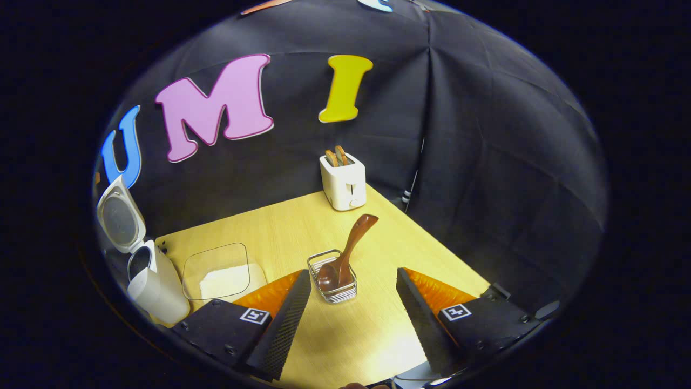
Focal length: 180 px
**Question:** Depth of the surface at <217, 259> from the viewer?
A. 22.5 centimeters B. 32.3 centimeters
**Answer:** B

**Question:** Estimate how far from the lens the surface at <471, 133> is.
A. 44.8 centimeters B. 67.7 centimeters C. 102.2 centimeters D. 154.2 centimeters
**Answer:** A

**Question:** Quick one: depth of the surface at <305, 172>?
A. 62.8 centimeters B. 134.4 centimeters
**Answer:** A

